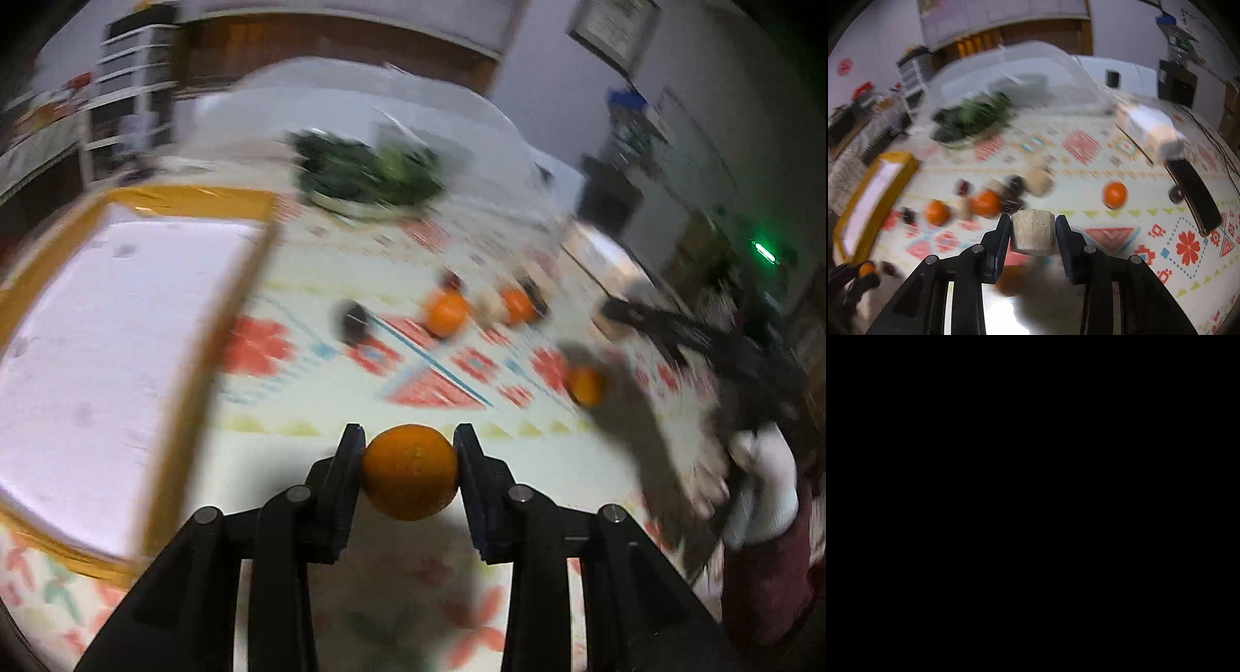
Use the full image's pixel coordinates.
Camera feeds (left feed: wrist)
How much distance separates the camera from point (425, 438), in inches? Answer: 4.1 inches
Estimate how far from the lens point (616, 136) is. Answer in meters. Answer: 1.140 meters
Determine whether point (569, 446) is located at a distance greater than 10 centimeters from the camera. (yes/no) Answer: yes
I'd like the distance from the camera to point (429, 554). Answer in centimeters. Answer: 13.8 centimeters
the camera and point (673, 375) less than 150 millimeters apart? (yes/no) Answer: no
